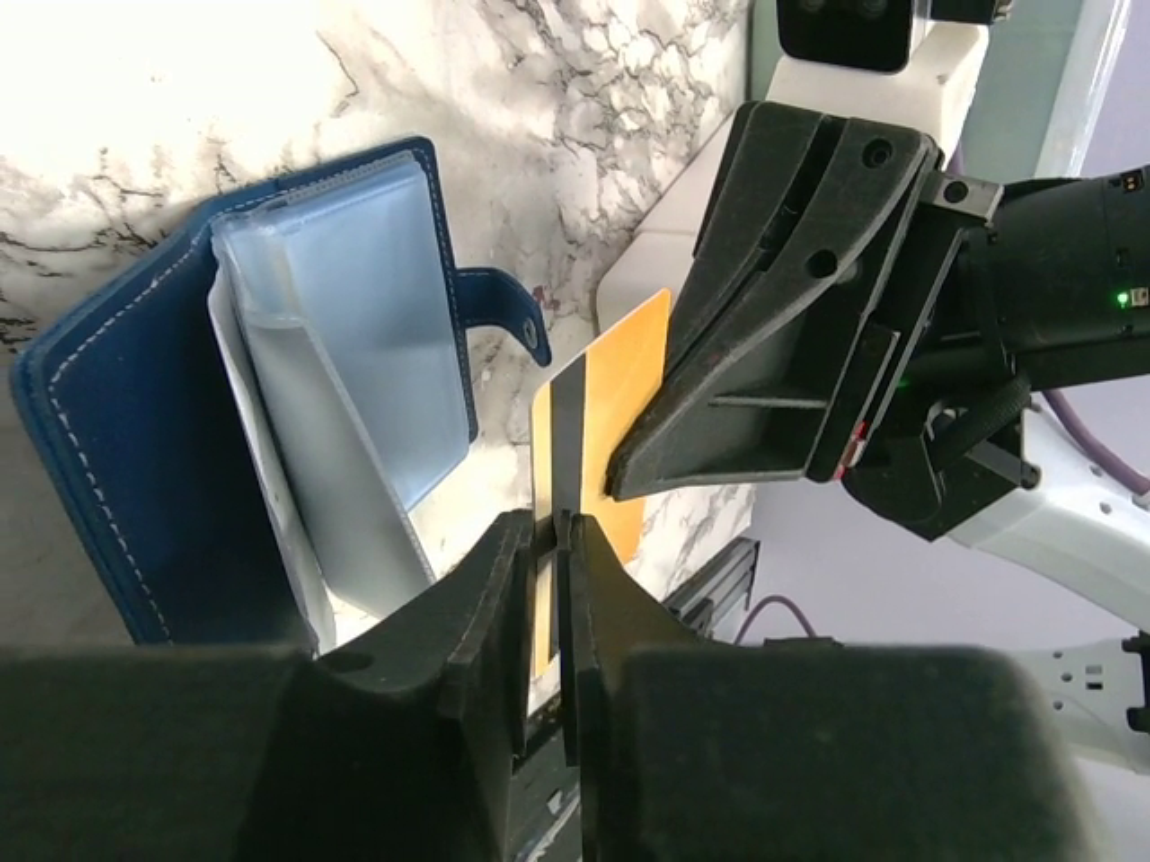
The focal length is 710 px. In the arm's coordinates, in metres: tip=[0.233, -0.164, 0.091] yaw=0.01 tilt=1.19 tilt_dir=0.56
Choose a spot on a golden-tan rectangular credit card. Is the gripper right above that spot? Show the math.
Golden-tan rectangular credit card: at (588, 404)
Spot straight below the gripper: (549, 528)
Offset right in the picture ~ 0.008 m
Offset up in the picture ~ 0.026 m
Picture right, in the arm's axes = (cos(yaw), sin(yaw)) = (cos(0.01), sin(0.01)) = (1.000, 0.010)
Picture up, in the arm's axes = (-sin(yaw), cos(yaw)) = (-0.010, 1.000)
Move = offset right * picture right + offset up * picture up = 0.008 * (1.000, 0.010) + 0.026 * (-0.010, 1.000) = (0.008, 0.026) m
New position = tip + move = (0.233, -0.164) + (0.008, 0.026) = (0.241, -0.138) m
Length of the move = sqrt(0.008**2 + 0.026**2) = 0.027 m
Lined up (within 0.02 m)? 0.027 >= 0.02, so no
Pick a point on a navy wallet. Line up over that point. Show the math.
Navy wallet: at (121, 394)
Spot straight below the gripper: (549, 528)
Offset right in the picture ~ -0.043 m
Offset up in the picture ~ 0.033 m
Picture right, in the arm's axes = (cos(yaw), sin(yaw)) = (cos(0.01), sin(0.01)) = (1.000, 0.010)
Picture up, in the arm's axes = (-sin(yaw), cos(yaw)) = (-0.010, 1.000)
Move = offset right * picture right + offset up * picture up = -0.043 * (1.000, 0.010) + 0.033 * (-0.010, 1.000) = (-0.043, 0.033) m
New position = tip + move = (0.233, -0.164) + (-0.043, 0.033) = (0.190, -0.131) m
Length of the move = sqrt((-0.043)**2 + 0.033**2) = 0.054 m
Lined up before the move (within 0.02 m)? 0.054 >= 0.02, so no
